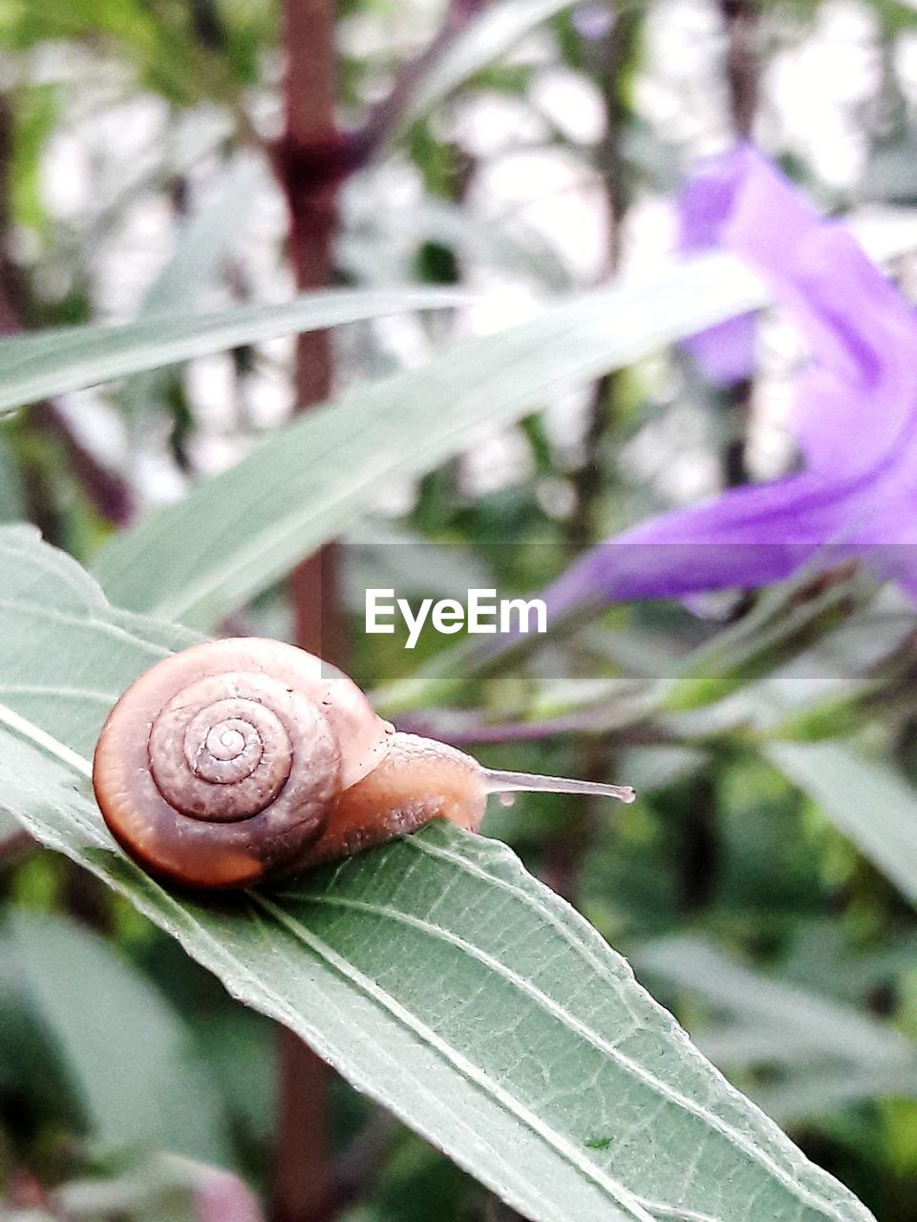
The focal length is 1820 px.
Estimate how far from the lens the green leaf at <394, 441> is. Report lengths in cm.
around 12.9 centimeters
